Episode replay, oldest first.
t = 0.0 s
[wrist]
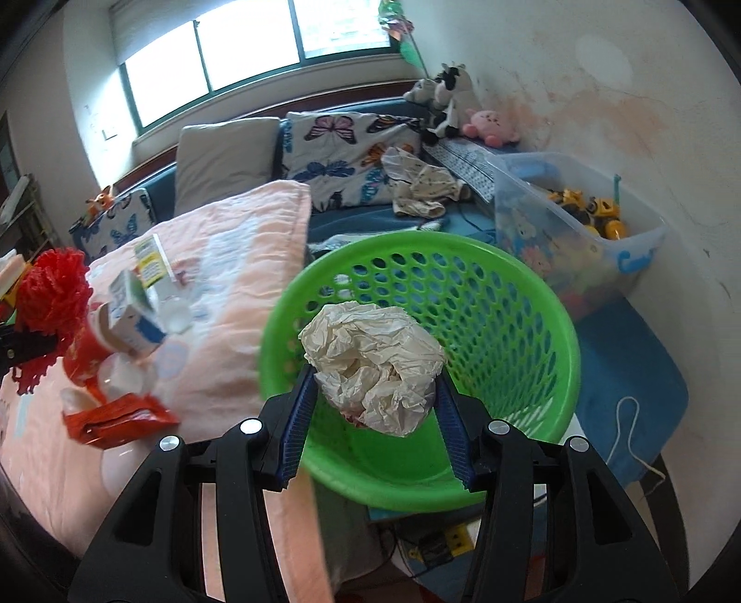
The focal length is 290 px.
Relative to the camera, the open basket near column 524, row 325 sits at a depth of 27.0 centimetres.
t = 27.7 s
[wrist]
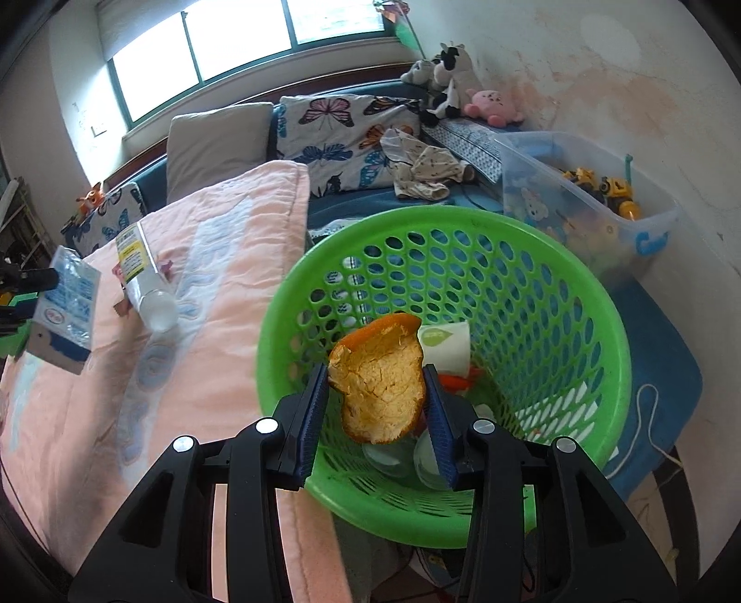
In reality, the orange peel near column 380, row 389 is 3.7 centimetres wide.
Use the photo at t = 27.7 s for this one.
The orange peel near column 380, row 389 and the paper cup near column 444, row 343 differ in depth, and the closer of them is the orange peel.
